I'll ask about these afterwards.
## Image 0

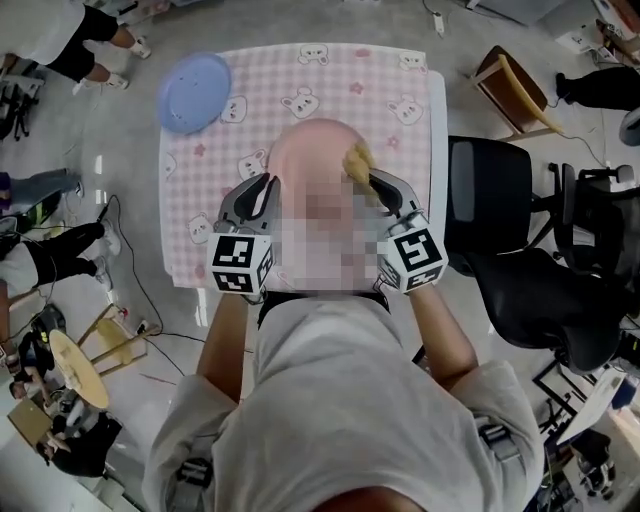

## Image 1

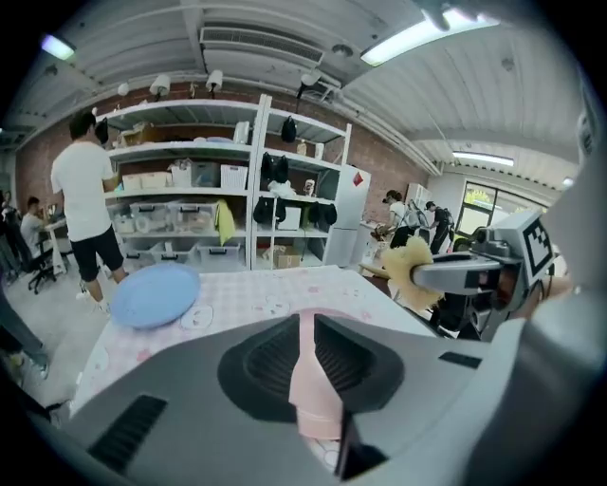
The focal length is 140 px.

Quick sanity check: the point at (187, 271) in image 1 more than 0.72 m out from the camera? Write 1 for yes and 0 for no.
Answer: 0
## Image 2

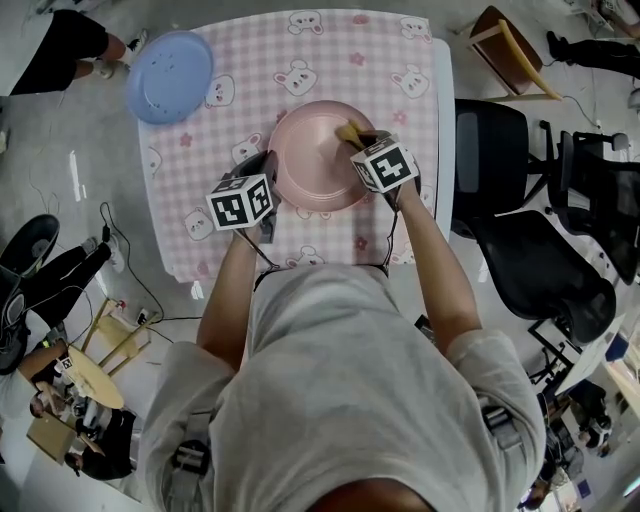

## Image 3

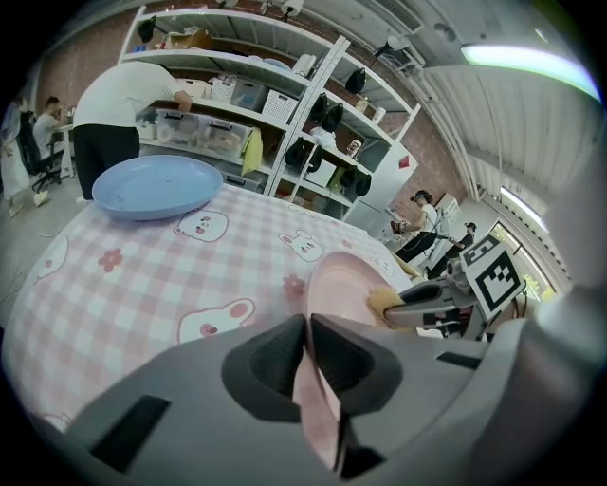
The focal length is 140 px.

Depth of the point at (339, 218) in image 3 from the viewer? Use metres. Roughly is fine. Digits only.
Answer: 1.8
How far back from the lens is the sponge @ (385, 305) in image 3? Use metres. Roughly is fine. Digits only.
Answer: 0.2
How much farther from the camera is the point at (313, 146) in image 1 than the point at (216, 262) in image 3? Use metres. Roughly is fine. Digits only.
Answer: 1.7
